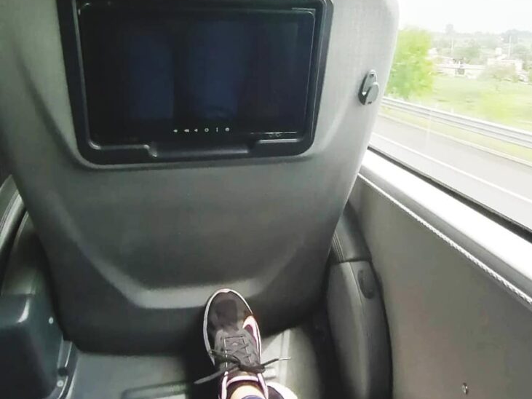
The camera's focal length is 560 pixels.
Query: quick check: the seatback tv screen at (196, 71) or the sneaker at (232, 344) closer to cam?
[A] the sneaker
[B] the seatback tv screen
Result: [B]
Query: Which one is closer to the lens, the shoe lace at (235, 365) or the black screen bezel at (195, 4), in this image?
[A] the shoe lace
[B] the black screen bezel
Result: [B]
